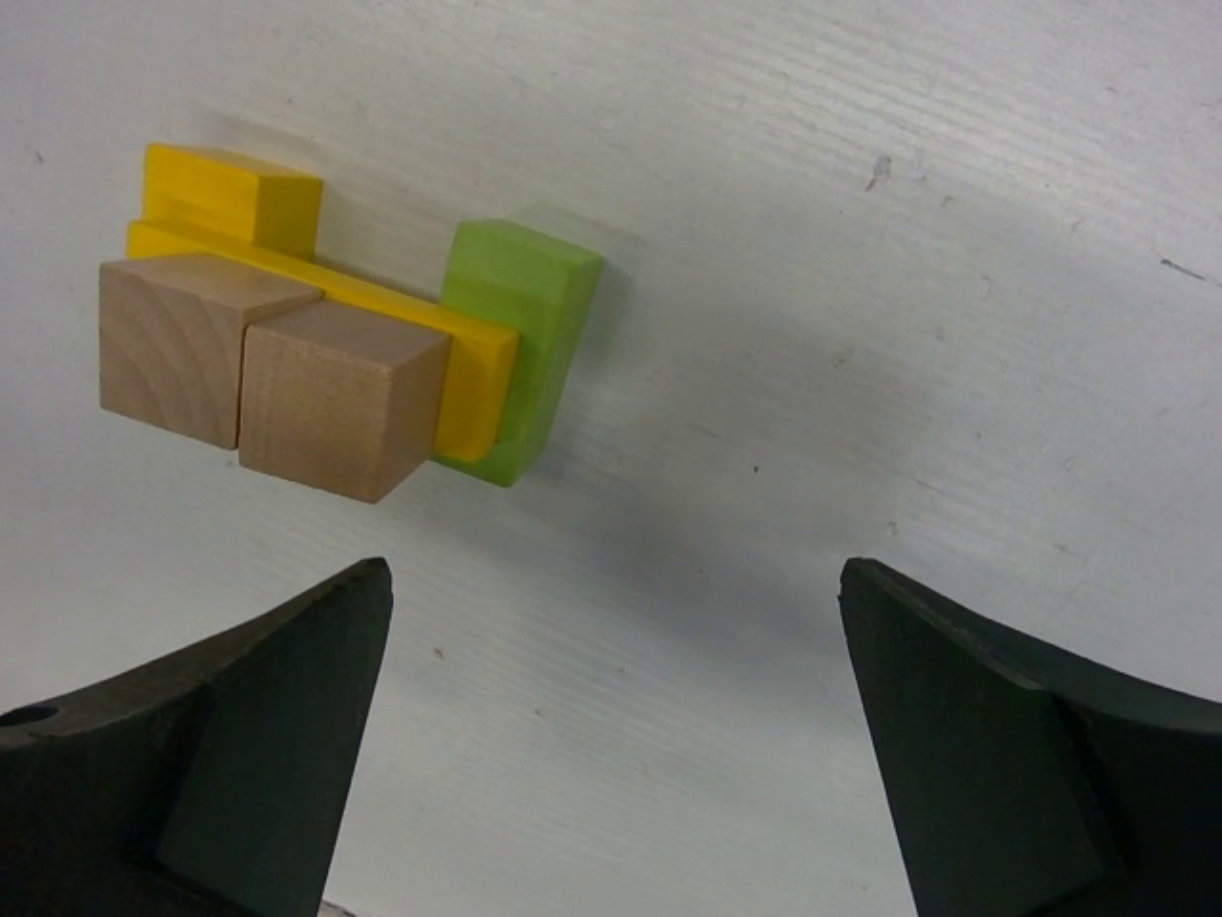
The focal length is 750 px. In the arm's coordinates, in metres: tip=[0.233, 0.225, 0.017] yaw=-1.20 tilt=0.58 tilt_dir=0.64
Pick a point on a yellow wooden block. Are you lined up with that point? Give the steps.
Yellow wooden block: pixel (256, 201)
Going straight down, the gripper lands at: (643, 504)
Offset right in the image ~ -0.073 m
Offset up in the image ~ 0.068 m
Image right, in the arm's axes = (cos(yaw), sin(yaw)) = (cos(-1.20), sin(-1.20)) = (0.362, -0.932)
Image up, in the arm's axes = (-sin(yaw), cos(yaw)) = (0.932, 0.362)
Move = offset right * image right + offset up * image up = -0.073 * (0.362, -0.932) + 0.068 * (0.932, 0.362) = (0.037, 0.093) m
Target = tip + move = (0.233, 0.225) + (0.037, 0.093) = (0.270, 0.318) m
Distance to move = sqrt(0.037**2 + 0.093**2) = 0.100 m
Lined up (within 0.02 m)? 0.100 >= 0.02, so no
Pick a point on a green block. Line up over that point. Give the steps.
Green block: pixel (520, 277)
Going straight down, the gripper lands at: (643, 504)
Offset right in the image ~ -0.020 m
Offset up in the image ~ 0.054 m
Image right, in the arm's axes = (cos(yaw), sin(yaw)) = (cos(-1.20), sin(-1.20)) = (0.362, -0.932)
Image up, in the arm's axes = (-sin(yaw), cos(yaw)) = (0.932, 0.362)
Move = offset right * image right + offset up * image up = -0.020 * (0.362, -0.932) + 0.054 * (0.932, 0.362) = (0.043, 0.038) m
Target = tip + move = (0.233, 0.225) + (0.043, 0.038) = (0.276, 0.263) m
Distance to move = sqrt(0.043**2 + 0.038**2) = 0.057 m
Lined up before moving (within 0.02 m)? 0.057 >= 0.02, so no
